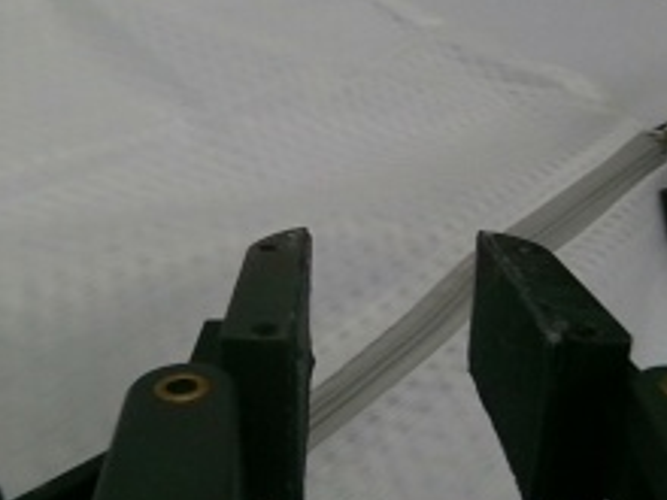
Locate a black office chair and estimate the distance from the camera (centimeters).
Not in the image.

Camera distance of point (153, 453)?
6.1 cm.

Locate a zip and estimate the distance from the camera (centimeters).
(444, 298), 20.5 cm

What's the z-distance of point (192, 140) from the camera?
22.2 cm.

